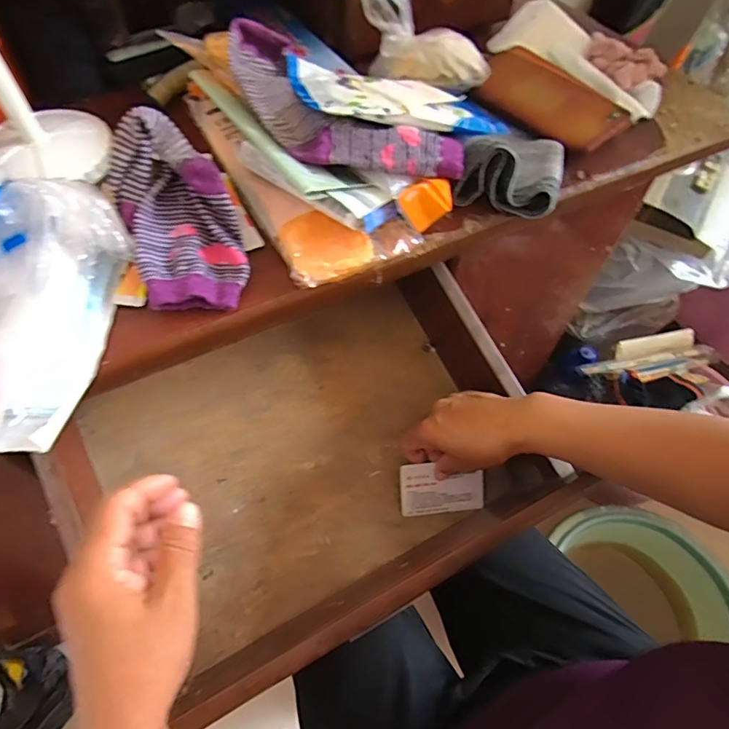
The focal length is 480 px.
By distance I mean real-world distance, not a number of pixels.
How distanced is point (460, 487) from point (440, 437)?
0.097 metres

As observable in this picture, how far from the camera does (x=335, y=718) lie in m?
0.440

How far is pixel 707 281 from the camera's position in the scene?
2.401 ft

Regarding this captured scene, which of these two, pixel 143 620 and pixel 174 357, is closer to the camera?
pixel 143 620

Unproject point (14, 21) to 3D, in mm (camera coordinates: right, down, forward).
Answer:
(-316, -308, 433)

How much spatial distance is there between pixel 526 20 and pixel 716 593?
866mm

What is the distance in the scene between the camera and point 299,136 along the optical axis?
382 mm

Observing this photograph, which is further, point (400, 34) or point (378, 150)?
point (400, 34)

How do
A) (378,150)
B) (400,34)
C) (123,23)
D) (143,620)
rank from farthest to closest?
(123,23)
(400,34)
(378,150)
(143,620)

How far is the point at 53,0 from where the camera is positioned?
431 millimetres

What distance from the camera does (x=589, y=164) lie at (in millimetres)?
458

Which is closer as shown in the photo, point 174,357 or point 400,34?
point 174,357

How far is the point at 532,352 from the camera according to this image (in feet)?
2.737

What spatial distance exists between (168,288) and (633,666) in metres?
0.375

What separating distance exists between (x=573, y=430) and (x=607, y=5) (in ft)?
3.081

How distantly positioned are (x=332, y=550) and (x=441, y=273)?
28.7cm

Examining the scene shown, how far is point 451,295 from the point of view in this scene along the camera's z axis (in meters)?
0.466

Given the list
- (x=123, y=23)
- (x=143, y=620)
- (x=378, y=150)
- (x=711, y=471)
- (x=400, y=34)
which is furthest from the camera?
(x=123, y=23)

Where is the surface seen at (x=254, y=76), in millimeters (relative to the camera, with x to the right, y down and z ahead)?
(-91, -237, 403)

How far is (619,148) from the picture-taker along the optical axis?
0.460m

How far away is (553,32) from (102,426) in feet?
1.940

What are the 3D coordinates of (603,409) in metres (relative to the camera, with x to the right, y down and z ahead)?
(0.172, 0.033, 0.353)

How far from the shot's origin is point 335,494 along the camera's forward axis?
47.6 centimetres
